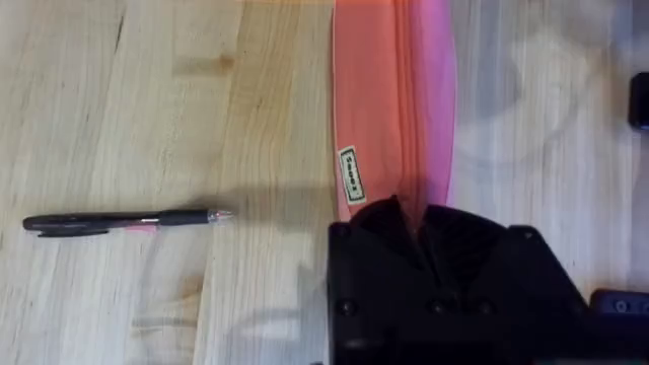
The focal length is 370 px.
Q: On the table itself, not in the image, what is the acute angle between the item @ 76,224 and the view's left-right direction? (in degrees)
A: 2
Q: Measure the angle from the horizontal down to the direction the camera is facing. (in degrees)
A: 81
